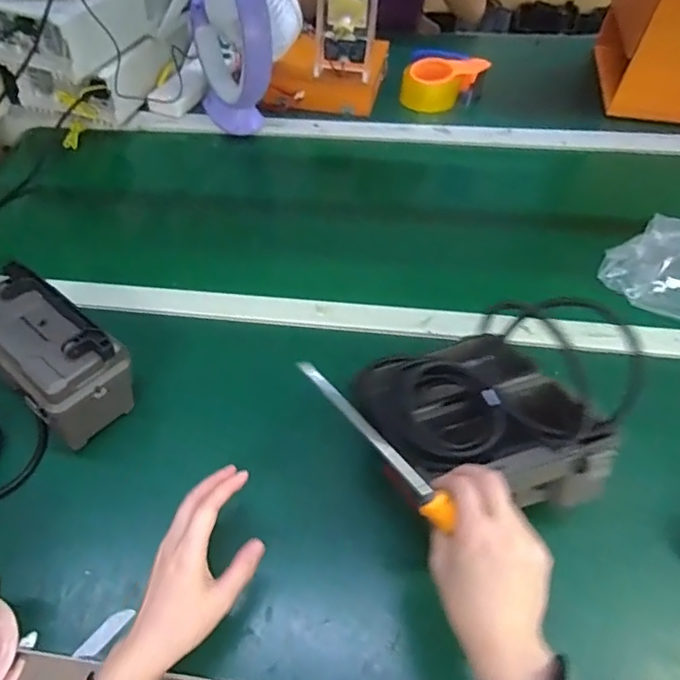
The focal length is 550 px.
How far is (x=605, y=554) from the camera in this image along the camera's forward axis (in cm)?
58.6

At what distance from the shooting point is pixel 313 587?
0.505 meters

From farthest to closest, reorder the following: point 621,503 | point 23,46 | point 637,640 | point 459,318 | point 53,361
1. point 23,46
2. point 459,318
3. point 621,503
4. point 637,640
5. point 53,361

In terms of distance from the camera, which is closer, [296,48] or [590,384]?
[590,384]

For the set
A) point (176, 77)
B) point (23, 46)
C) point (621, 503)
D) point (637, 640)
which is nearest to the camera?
point (637, 640)

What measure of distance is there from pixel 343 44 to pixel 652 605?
0.892 m

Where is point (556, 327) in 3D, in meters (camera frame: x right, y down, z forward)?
(0.257, -0.014, 0.720)

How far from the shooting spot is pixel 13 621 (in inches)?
17.40

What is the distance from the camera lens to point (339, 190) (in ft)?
3.607

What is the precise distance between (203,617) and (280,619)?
10.3 centimetres

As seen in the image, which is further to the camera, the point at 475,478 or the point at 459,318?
the point at 459,318

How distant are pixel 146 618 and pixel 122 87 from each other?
0.850 metres

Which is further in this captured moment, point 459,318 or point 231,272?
point 231,272

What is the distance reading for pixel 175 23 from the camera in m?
0.983

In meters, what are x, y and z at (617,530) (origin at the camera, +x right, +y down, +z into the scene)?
(0.269, 0.191, 0.589)

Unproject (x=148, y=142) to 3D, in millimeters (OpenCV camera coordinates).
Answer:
(-365, -371, 988)

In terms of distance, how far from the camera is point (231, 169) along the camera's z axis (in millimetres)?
1046

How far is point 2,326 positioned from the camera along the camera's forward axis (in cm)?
51.0

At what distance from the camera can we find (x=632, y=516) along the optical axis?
0.587 metres

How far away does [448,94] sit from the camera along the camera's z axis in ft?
3.388

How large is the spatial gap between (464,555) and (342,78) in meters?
0.839

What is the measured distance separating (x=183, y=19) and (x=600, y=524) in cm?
102.8

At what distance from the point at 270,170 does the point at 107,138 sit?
30.9cm
